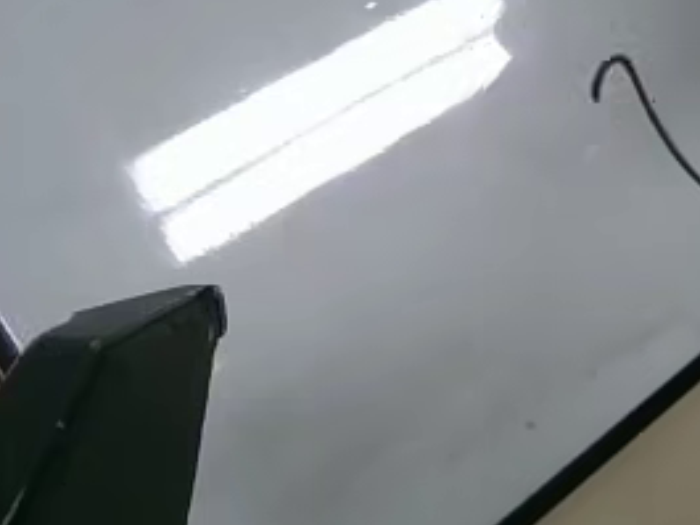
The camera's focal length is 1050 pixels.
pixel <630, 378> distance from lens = 210 mm
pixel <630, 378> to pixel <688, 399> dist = 12 mm
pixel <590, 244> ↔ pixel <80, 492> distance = 158 mm
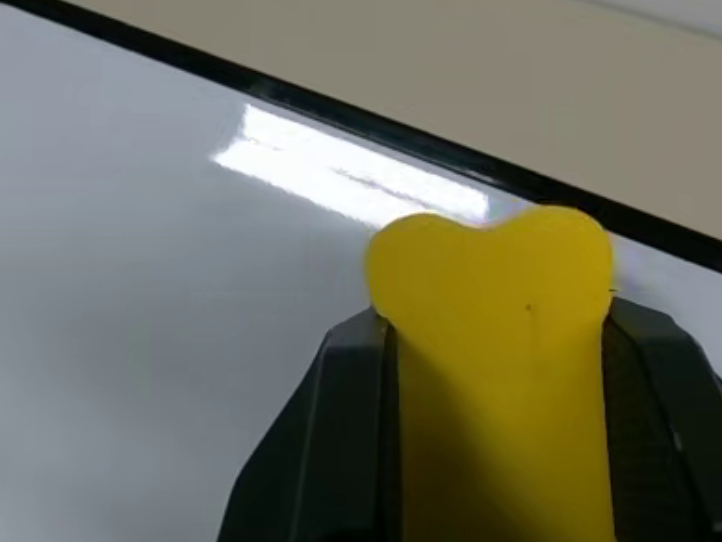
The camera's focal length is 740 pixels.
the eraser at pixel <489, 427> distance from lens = 88 mm
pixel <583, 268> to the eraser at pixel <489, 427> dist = 23 mm
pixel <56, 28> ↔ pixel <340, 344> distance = 86 mm
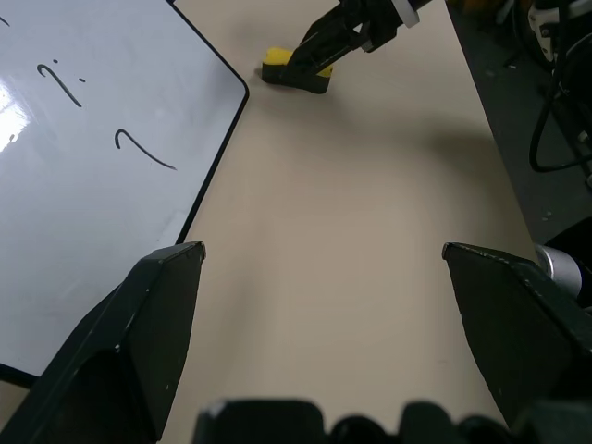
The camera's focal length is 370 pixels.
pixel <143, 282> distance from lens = 69 mm
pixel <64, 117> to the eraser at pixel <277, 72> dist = 190 mm
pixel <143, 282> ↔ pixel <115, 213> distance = 161 mm
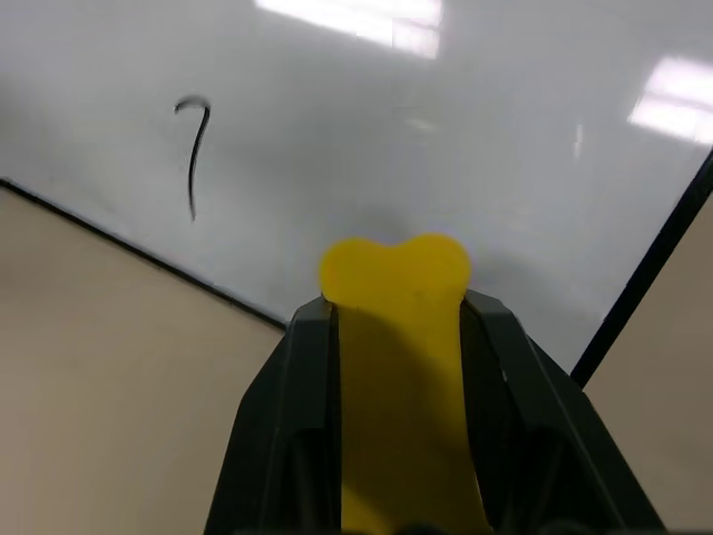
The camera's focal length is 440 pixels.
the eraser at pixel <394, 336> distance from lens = 89 mm
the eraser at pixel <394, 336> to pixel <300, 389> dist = 29 mm
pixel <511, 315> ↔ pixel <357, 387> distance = 33 mm
